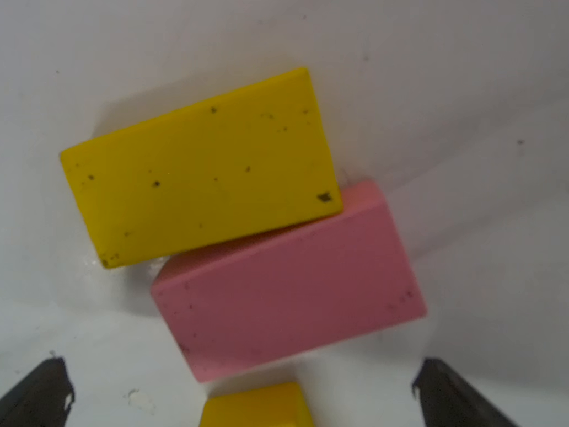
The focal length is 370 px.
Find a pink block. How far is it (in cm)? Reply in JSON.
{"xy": [257, 299], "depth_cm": 9.0}
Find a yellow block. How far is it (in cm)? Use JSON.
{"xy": [216, 172], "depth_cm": 8.3}
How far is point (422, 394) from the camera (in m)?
0.096
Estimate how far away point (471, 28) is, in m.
0.081
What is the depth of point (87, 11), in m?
0.091
